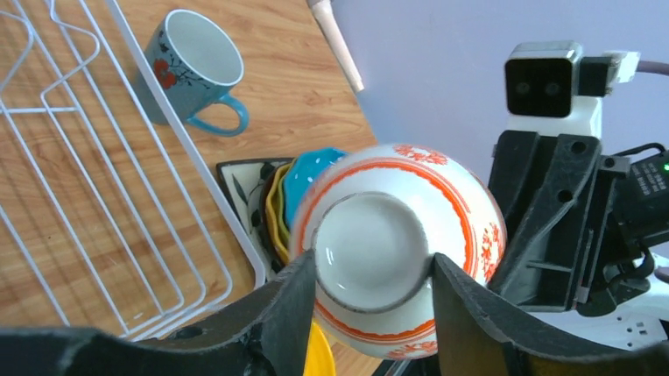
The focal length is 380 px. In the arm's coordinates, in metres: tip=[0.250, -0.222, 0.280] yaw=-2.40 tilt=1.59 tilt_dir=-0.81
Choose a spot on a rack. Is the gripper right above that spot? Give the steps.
Rack: pixel (122, 237)
Going straight down, the gripper lands at: (374, 258)
Gap right in the image: about -0.042 m
Gap up in the image: about 0.117 m
Image right, in the arm's axes = (cos(yaw), sin(yaw)) = (cos(-2.40), sin(-2.40)) = (-0.737, -0.675)
Image up, in the arm's axes = (-sin(yaw), cos(yaw)) = (0.675, -0.737)
Move = gap right * image right + gap up * image up = -0.042 * (-0.737, -0.675) + 0.117 * (0.675, -0.737) = (0.110, -0.058) m
Goal = tip + move = (0.250, -0.222) + (0.110, -0.058) = (0.360, -0.280) m
Distance to move = sqrt(0.110^2 + (-0.058)^2) = 0.124 m
Lined up (within 0.02 m)? 0.124 >= 0.02, so no
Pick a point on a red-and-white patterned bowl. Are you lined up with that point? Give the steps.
Red-and-white patterned bowl: pixel (397, 206)
Going straight down, the gripper lands at: (374, 258)
Gap right in the image: about -0.007 m, after correcting for the viewing angle (in raw pixels, the point is right of the landing spot)
Gap up in the image: about 0.013 m
Image right, in the arm's axes = (cos(yaw), sin(yaw)) = (cos(-2.40), sin(-2.40)) = (-0.737, -0.675)
Image up, in the arm's axes = (-sin(yaw), cos(yaw)) = (0.675, -0.737)
Move = gap right * image right + gap up * image up = -0.007 * (-0.737, -0.675) + 0.013 * (0.675, -0.737) = (0.014, -0.005) m
Goal = tip + move = (0.250, -0.222) + (0.014, -0.005) = (0.264, -0.227) m
Distance to move = sqrt(0.014^2 + (-0.005)^2) = 0.015 m
Lined up (within 0.02 m)? 0.015 < 0.02, so yes
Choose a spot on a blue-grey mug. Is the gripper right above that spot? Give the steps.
Blue-grey mug: pixel (179, 63)
Going straight down, the gripper lands at: (374, 258)
Gap right in the image: about -0.084 m
Gap up in the image: about 0.237 m
Image right, in the arm's axes = (cos(yaw), sin(yaw)) = (cos(-2.40), sin(-2.40)) = (-0.737, -0.675)
Image up, in the arm's axes = (-sin(yaw), cos(yaw)) = (0.675, -0.737)
Move = gap right * image right + gap up * image up = -0.084 * (-0.737, -0.675) + 0.237 * (0.675, -0.737) = (0.222, -0.118) m
Goal = tip + move = (0.250, -0.222) + (0.222, -0.118) = (0.472, -0.340) m
Distance to move = sqrt(0.222^2 + (-0.118)^2) = 0.251 m
Lined up (within 0.02 m)? 0.251 >= 0.02, so no
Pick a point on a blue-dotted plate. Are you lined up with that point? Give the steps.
Blue-dotted plate: pixel (313, 162)
Going straight down, the gripper lands at: (374, 258)
Gap right in the image: about 0.099 m, after correcting for the viewing angle (in raw pixels, the point is left of the landing spot)
Gap up in the image: about 0.282 m
Image right, in the arm's axes = (cos(yaw), sin(yaw)) = (cos(-2.40), sin(-2.40)) = (-0.737, -0.675)
Image up, in the arm's axes = (-sin(yaw), cos(yaw)) = (0.675, -0.737)
Move = gap right * image right + gap up * image up = 0.099 * (-0.737, -0.675) + 0.282 * (0.675, -0.737) = (0.117, -0.275) m
Goal = tip + move = (0.250, -0.222) + (0.117, -0.275) = (0.367, -0.497) m
Distance to move = sqrt(0.117^2 + (-0.275)^2) = 0.299 m
Lined up (within 0.02 m)? 0.299 >= 0.02, so no
